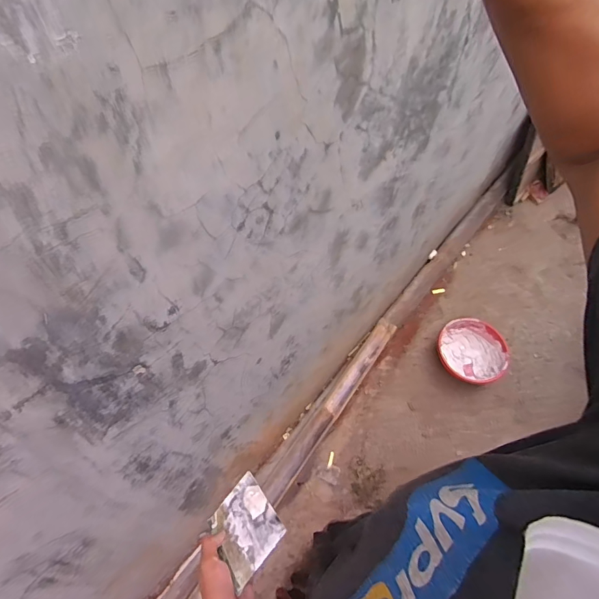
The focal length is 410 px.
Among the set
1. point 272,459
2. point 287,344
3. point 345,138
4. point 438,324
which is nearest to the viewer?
point 345,138

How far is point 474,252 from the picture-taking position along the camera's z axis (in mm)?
1690

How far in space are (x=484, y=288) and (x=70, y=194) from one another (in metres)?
1.57

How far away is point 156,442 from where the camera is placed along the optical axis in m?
0.64

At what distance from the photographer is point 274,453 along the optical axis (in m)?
1.25

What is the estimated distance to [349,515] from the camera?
1208 millimetres

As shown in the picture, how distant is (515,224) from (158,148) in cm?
173.1

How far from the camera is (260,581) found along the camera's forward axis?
3.673 ft

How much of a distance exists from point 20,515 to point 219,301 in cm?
33.2

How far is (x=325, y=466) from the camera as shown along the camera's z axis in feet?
4.16

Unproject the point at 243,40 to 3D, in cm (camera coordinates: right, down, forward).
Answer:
(-4.9, -22.5, 35.7)

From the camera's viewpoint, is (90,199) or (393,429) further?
(393,429)

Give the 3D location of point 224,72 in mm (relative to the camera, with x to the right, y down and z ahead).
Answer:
(-66, -198, 359)

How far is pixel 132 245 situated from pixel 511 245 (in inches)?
65.24

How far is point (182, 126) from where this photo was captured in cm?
35.7

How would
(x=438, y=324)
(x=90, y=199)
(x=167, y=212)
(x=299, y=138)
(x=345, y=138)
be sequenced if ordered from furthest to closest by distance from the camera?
(x=438, y=324) > (x=345, y=138) > (x=299, y=138) > (x=167, y=212) > (x=90, y=199)

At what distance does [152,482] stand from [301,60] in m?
0.68

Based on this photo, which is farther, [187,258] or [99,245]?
[187,258]

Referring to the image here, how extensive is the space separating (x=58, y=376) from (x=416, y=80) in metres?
0.67

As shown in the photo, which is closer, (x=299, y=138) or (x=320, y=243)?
(x=299, y=138)

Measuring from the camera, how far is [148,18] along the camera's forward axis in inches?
11.19

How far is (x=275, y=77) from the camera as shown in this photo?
0.41m

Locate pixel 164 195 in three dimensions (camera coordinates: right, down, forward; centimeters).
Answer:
(-12.6, -9.7, 38.3)
